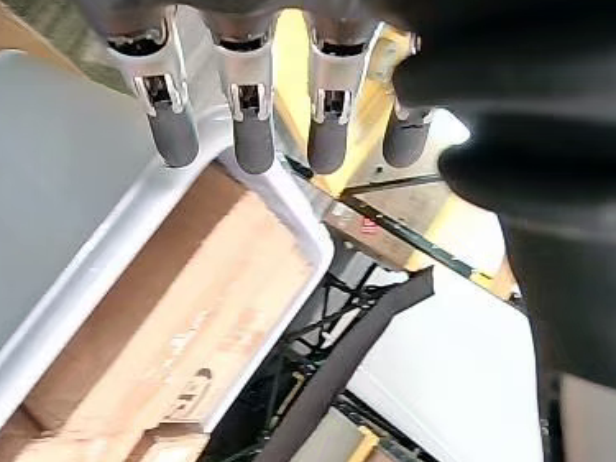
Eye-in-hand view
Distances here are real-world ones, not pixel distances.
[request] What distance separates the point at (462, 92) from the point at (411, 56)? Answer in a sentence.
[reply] From the point at (462, 92) to the point at (411, 56) it is 1.2 centimetres.
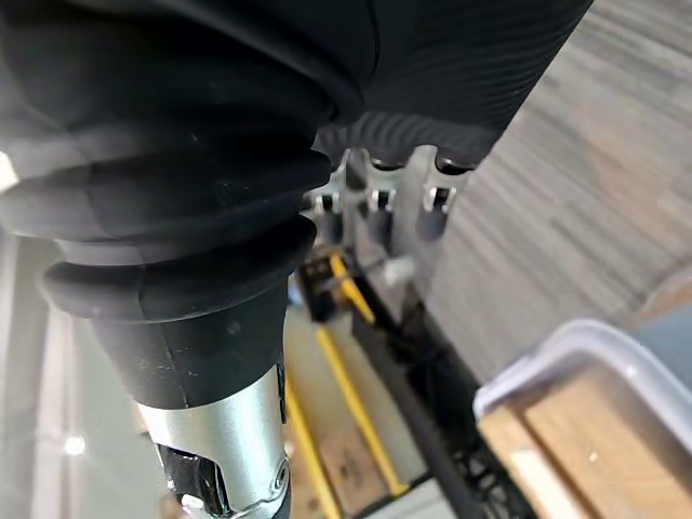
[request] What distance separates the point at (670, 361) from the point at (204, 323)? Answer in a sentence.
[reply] From the point at (670, 361) to the point at (204, 323) it is 49.9 centimetres.
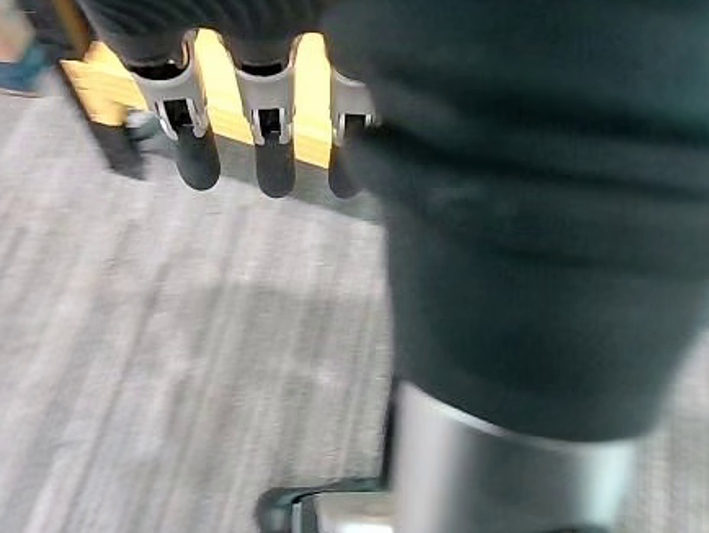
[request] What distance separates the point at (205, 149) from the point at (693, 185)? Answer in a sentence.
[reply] From the point at (205, 149) to the point at (693, 185) it is 12.6 centimetres.
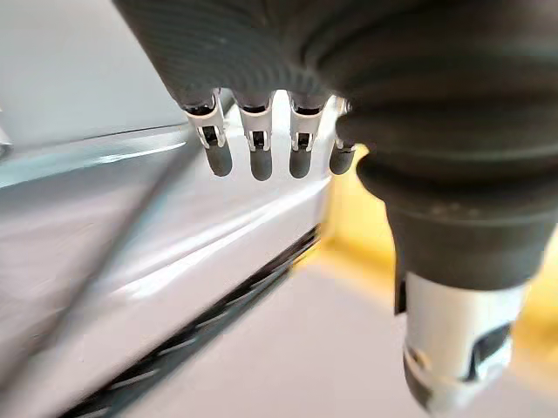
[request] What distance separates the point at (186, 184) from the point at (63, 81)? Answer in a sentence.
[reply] From the point at (186, 184) to the point at (63, 81) it is 11.8 centimetres.
